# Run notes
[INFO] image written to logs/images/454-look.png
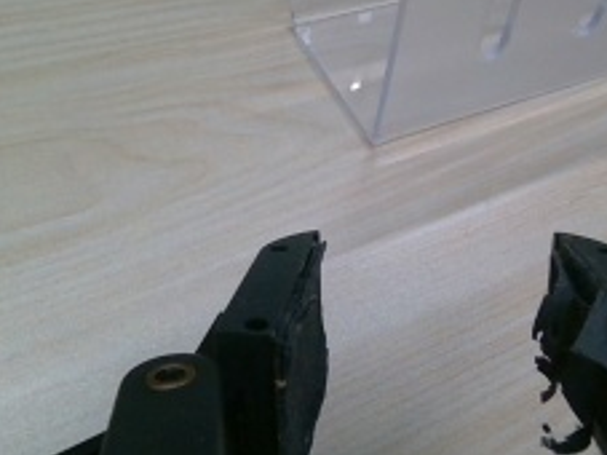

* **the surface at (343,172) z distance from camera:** 185 mm.
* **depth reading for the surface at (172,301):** 157 mm.
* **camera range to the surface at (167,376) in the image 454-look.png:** 74 mm.
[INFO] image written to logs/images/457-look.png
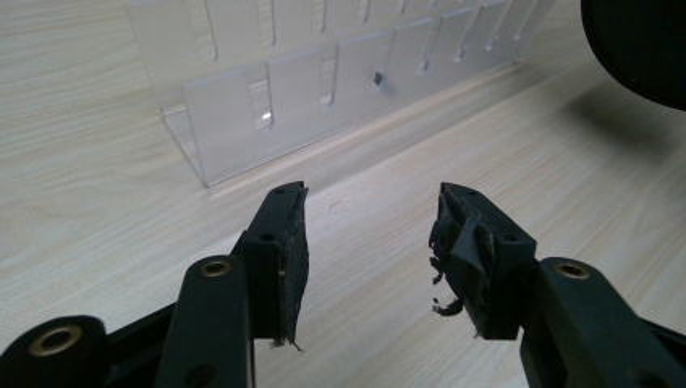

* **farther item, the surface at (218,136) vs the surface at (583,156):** The surface at (583,156).
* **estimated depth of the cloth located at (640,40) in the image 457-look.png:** 229 mm.
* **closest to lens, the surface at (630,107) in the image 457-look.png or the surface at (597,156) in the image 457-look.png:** The surface at (597,156) in the image 457-look.png.
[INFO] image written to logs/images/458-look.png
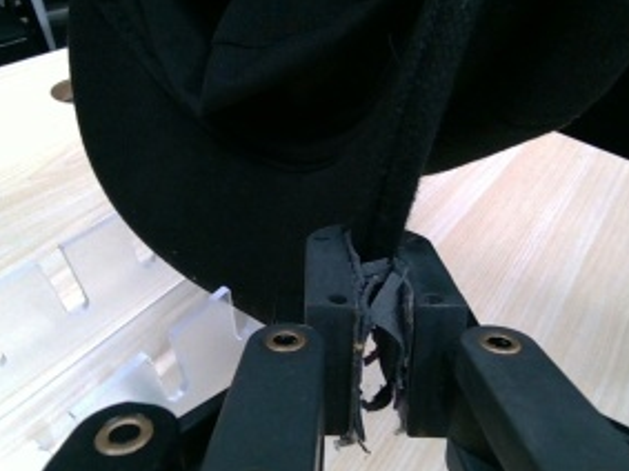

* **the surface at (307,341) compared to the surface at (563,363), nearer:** The surface at (307,341).
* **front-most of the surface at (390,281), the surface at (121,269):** The surface at (390,281).
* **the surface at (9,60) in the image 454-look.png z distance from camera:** 206 mm.
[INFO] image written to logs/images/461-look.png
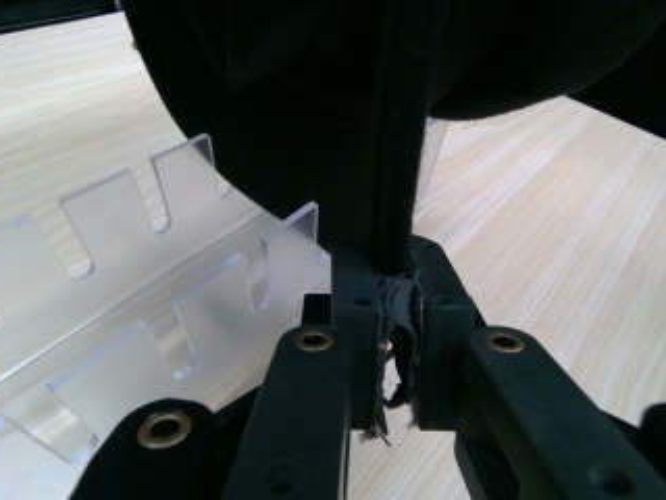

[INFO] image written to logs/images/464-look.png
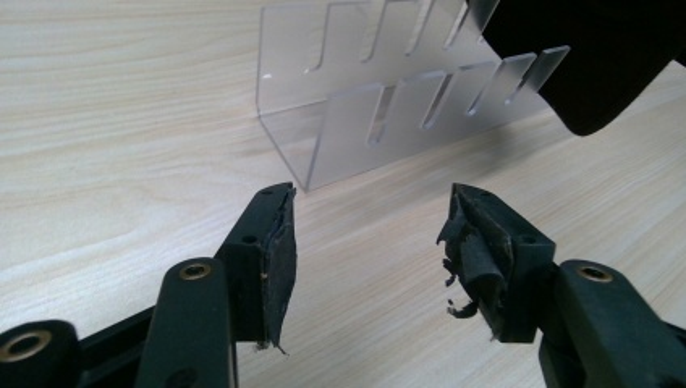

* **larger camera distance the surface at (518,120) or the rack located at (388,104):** The surface at (518,120).
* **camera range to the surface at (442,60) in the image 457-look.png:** 240 mm.
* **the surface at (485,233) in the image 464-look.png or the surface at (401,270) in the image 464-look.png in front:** The surface at (485,233) in the image 464-look.png.
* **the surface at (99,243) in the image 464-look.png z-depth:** 155 mm.
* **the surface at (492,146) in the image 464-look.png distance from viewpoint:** 261 mm.
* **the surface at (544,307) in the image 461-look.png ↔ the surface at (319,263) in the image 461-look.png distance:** 134 mm.
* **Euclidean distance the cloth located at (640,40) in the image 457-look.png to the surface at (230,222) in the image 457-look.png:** 282 mm.
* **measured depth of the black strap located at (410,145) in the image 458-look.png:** 83 mm.
